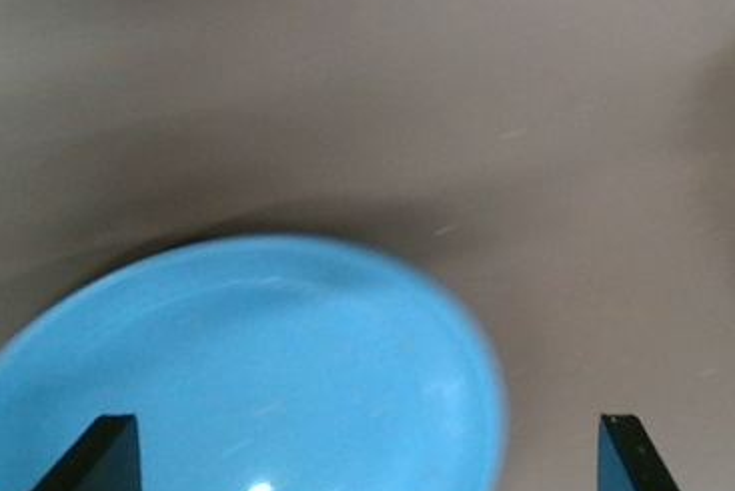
- end effector to the blue plate at (315, 393) axial: 5.3 in
- side offset the blue plate at (315, 393): 1.2 in to the left
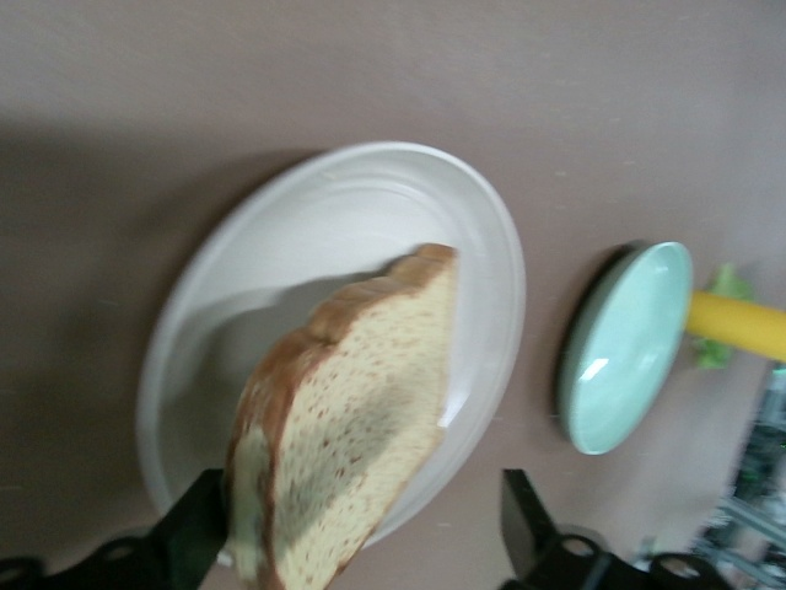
- end effector to the mint-green plate at (623, 343) axial: 11.5 in
- side offset the mint-green plate at (623, 343): 9.0 in to the right
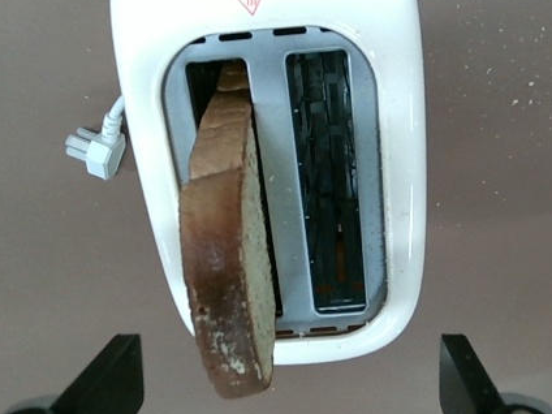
- side offset the slice at (223, 219): 0.9 in to the left
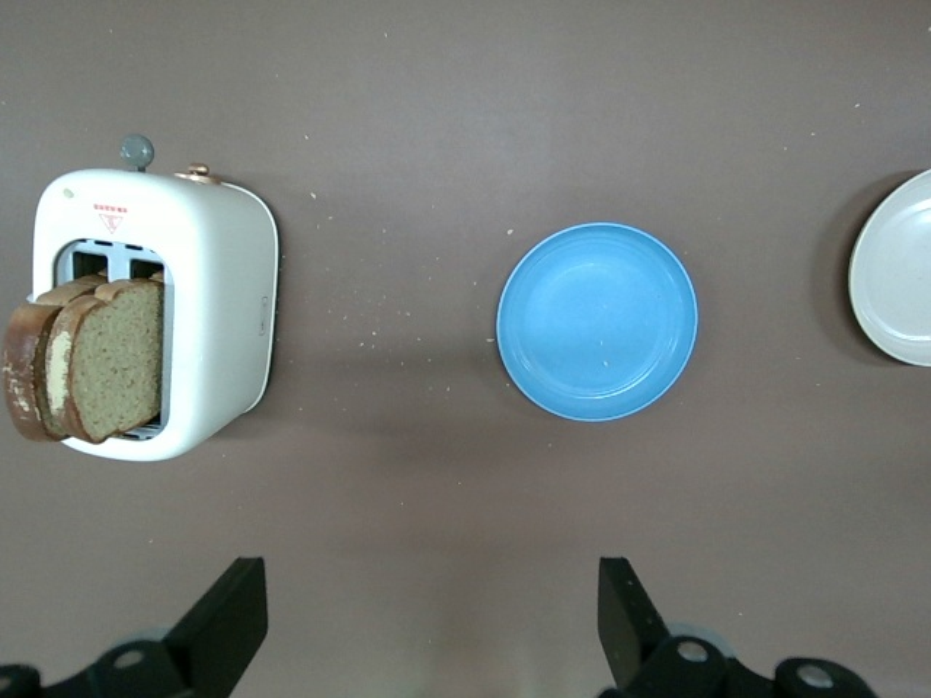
- side offset the slice at (105, 342): 9.3 in to the left
